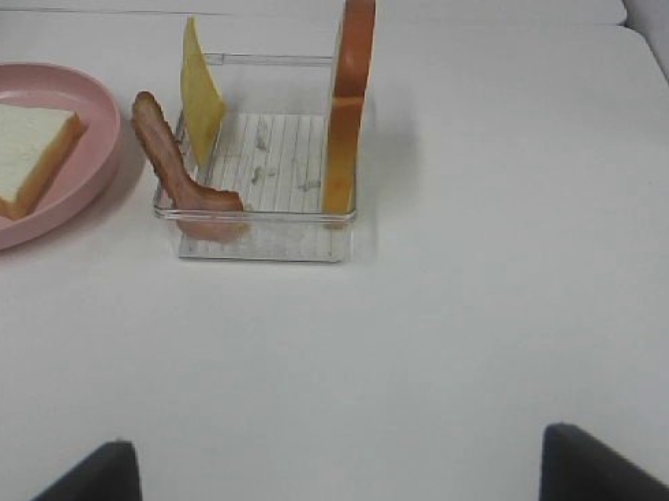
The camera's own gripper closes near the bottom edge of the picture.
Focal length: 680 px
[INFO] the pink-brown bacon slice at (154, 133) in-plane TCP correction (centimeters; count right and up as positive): (-10.6, 1.7)
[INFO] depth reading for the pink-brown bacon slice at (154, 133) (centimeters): 43.9
